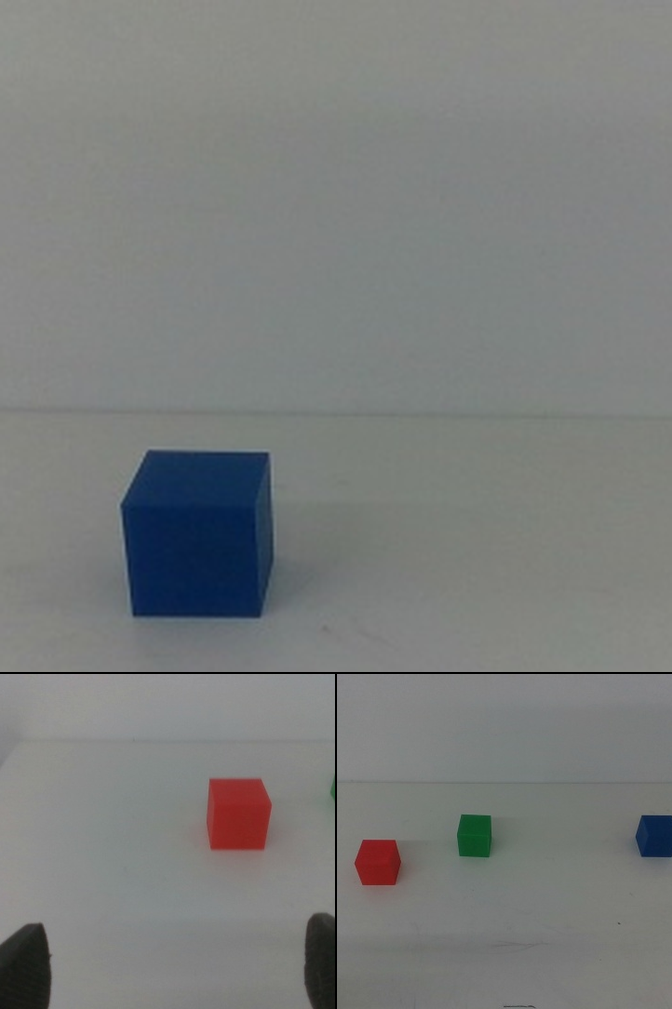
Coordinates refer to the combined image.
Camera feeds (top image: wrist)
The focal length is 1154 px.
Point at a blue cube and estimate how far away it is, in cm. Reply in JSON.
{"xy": [195, 532], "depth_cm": 44.6}
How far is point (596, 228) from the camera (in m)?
0.630
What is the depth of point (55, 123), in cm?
59.7
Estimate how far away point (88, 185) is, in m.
0.611
